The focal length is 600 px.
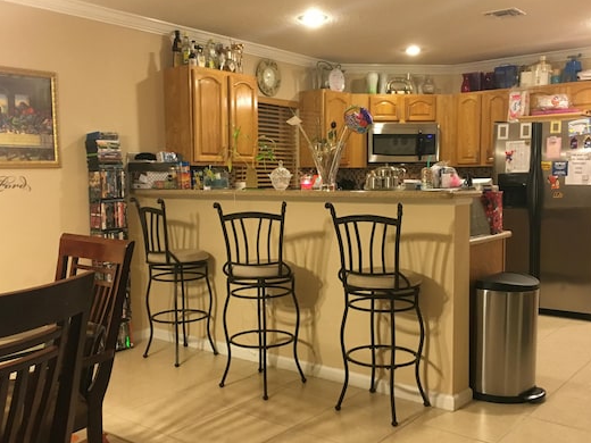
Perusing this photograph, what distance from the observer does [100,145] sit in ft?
13.6

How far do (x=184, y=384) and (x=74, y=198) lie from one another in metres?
1.61

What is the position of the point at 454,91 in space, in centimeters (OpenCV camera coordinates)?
(182, -150, 685)

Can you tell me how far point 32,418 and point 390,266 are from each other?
2.24 meters

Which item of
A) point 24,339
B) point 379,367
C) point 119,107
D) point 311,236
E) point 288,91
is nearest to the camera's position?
point 24,339

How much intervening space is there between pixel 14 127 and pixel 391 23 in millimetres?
2951

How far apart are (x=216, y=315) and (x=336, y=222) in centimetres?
154

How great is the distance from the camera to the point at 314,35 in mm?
5285

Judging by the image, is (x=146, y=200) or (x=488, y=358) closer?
(x=488, y=358)

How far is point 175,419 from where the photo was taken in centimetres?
308

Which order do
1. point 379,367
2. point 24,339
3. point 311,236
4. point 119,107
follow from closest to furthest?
point 24,339
point 379,367
point 311,236
point 119,107

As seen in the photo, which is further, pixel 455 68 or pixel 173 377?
pixel 455 68

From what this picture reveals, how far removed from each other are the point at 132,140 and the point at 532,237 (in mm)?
3474

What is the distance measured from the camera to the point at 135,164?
450 centimetres

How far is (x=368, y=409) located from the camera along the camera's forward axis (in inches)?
125

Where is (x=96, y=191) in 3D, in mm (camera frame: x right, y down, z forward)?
(-1390, -210, 4191)

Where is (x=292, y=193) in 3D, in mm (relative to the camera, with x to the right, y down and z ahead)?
(-17, -171, 3679)

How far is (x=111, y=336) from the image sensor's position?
204cm

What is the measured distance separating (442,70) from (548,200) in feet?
7.62

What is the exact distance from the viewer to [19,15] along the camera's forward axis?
3960mm

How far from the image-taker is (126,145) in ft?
15.2

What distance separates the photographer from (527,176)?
5198 millimetres
